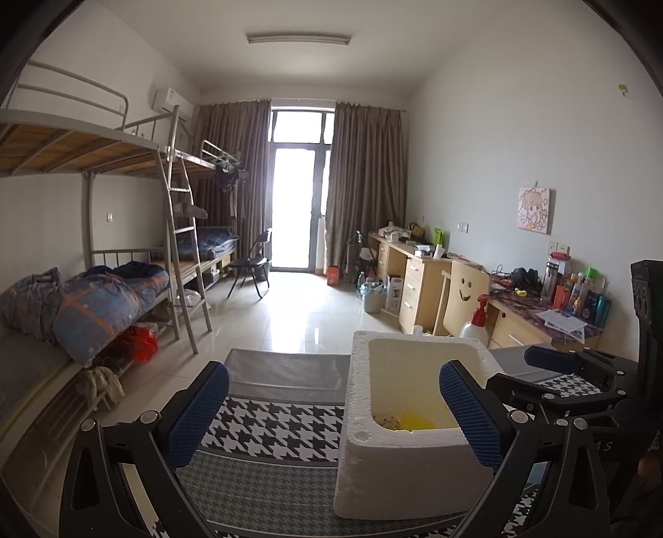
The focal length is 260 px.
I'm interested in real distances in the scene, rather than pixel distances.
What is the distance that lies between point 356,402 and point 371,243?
347.2 cm

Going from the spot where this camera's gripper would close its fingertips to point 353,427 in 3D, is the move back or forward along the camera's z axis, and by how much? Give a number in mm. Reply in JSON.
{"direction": "forward", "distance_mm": 35}

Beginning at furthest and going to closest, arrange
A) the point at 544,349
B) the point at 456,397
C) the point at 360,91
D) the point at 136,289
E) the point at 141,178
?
the point at 360,91 → the point at 141,178 → the point at 136,289 → the point at 544,349 → the point at 456,397

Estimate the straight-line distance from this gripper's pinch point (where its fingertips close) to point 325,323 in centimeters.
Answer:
229.4

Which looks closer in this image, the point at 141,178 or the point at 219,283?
the point at 141,178

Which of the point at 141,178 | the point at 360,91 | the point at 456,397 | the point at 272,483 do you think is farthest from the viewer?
the point at 360,91

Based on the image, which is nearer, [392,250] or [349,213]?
[392,250]

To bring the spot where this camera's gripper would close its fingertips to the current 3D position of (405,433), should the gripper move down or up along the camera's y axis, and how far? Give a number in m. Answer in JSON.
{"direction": "down", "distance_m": 0.070}

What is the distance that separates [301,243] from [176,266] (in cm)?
256.1

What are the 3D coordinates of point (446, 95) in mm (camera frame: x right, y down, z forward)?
(1300, -2239, 2111)

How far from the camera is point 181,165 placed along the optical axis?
61.58 inches

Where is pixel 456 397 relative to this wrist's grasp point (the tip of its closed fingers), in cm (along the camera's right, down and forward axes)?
(5.1, 1.0, -4.0)

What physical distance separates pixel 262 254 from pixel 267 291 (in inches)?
22.78

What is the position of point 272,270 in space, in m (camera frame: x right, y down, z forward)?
(-0.975, -0.292, 3.956)

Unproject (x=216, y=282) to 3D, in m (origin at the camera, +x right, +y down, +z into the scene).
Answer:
(-1.563, -0.087, 3.159)

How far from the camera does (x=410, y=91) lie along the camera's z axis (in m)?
2.929

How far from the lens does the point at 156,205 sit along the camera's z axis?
8.363 feet

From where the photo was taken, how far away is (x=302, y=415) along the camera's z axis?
367 mm

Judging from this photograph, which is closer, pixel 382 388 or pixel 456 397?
pixel 456 397

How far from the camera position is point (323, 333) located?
2.206m

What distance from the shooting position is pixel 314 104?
3.133 meters

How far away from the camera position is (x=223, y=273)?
10.427 ft

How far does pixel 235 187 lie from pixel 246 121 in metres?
1.163

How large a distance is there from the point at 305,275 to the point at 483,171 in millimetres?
2869

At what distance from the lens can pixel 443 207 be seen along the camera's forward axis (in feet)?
8.344

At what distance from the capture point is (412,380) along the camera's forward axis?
30.5cm

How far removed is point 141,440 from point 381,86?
14.122 ft
